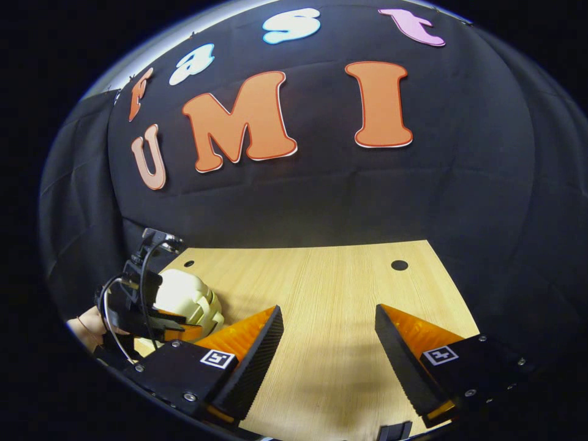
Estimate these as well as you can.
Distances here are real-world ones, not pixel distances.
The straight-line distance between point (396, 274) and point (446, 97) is 592 millimetres.
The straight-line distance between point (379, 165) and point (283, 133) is 274 millimetres.
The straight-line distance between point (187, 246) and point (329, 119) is 811 millimetres.
